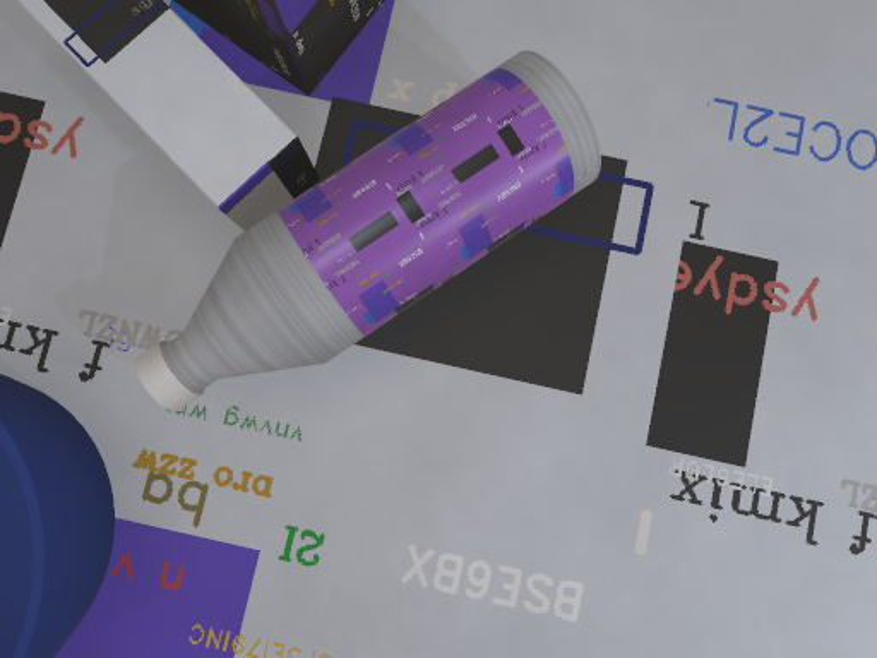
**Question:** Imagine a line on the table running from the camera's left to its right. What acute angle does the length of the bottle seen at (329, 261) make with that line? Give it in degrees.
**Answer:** 35°

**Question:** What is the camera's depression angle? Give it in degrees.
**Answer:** 84°

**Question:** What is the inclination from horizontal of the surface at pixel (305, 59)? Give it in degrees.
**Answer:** 90°

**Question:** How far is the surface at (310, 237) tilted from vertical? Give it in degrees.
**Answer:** 79°

